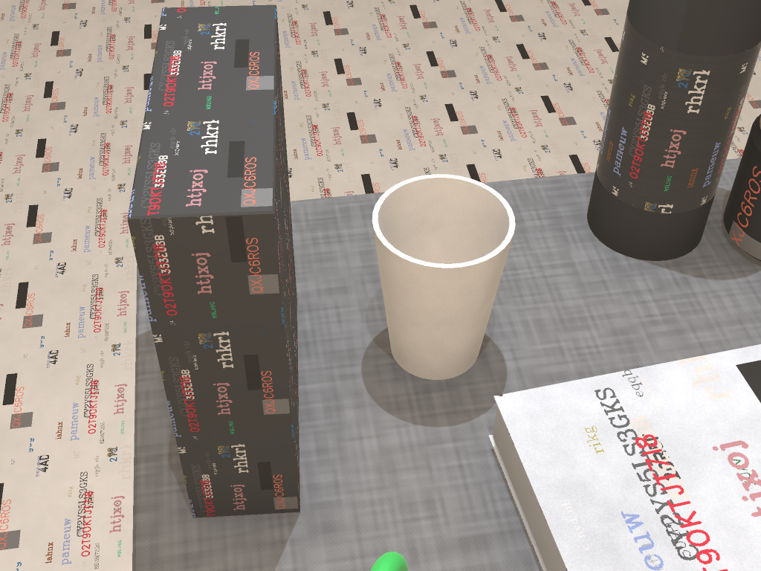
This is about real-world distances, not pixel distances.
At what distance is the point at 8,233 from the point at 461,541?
4.248ft

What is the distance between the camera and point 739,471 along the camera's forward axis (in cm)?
49.2

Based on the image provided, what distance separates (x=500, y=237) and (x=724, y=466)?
16.1 cm

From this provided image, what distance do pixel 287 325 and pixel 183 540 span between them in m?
0.134

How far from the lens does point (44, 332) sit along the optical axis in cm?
146.2

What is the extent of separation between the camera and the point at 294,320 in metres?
0.553

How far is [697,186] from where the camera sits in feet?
1.994

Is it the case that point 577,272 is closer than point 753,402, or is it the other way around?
point 753,402

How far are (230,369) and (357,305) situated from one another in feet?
0.631

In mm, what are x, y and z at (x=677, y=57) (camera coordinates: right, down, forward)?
(160, -123, 547)

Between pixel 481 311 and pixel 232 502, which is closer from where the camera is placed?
pixel 232 502

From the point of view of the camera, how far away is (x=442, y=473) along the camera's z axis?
530 millimetres

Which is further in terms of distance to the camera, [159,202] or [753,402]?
[753,402]

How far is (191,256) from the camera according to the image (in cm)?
38.5

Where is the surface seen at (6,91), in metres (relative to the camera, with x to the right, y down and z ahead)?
(-0.699, -0.363, 1.897)

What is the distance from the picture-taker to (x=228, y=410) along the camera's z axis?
45.1cm

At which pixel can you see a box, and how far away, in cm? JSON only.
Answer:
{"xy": [221, 256], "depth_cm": 38.7}

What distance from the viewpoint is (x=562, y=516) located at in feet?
1.551
